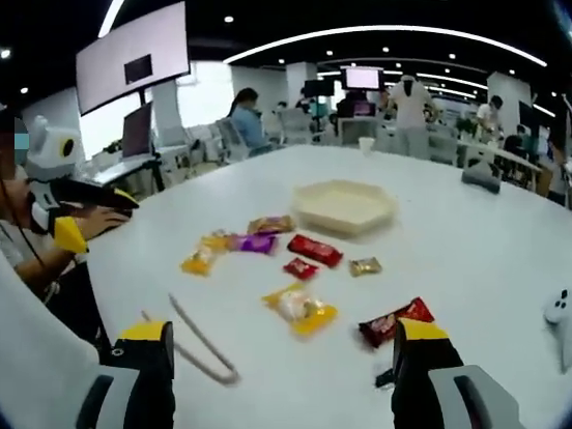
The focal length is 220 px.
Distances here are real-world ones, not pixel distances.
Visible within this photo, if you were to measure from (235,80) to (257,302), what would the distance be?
233.32 inches

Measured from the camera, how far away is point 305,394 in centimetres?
14.1

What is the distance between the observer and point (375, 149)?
2.45 metres

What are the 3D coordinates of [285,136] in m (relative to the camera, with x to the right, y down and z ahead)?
(-0.005, -0.997, 2.674)

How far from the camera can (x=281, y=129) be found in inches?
104.83

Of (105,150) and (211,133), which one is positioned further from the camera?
(211,133)

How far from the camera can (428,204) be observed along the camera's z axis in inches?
17.85

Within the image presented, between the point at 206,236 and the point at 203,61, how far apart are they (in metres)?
5.57

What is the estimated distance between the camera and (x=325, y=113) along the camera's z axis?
3747mm

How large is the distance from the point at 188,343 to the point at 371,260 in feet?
0.85

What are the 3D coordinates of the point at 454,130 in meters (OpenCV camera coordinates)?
(2.112, -1.081, 2.005)

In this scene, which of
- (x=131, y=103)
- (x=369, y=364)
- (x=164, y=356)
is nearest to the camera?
(x=164, y=356)

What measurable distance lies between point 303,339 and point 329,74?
22.139 ft

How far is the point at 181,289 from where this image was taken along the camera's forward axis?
0.875ft

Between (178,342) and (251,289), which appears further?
(251,289)

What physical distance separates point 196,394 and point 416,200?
564 mm

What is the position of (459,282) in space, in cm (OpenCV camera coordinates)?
(24.7, 9.4, 22.8)

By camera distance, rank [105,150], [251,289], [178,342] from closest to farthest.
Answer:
[178,342], [251,289], [105,150]

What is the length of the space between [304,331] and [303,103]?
448.4cm

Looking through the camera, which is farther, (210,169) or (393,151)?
(210,169)

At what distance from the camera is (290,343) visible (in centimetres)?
19.3

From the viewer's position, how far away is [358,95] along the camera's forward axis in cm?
268.5

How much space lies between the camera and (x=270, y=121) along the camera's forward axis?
11.487ft
